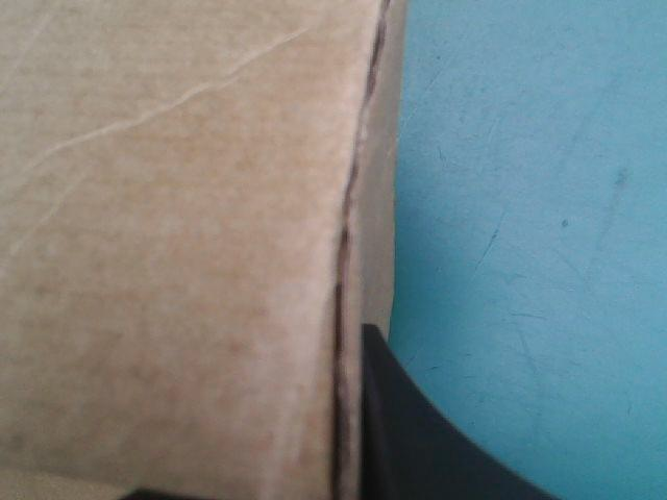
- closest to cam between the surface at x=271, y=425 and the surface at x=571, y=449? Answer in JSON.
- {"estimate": "surface at x=271, y=425"}
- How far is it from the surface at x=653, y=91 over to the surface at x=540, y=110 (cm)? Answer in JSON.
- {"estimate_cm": 6}
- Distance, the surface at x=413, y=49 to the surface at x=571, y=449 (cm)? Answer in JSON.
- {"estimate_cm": 24}
